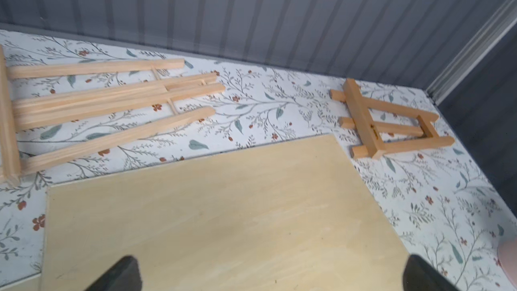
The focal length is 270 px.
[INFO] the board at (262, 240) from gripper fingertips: 0.293 meters
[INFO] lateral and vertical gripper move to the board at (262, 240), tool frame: 0.009 meters left / 0.219 meters down
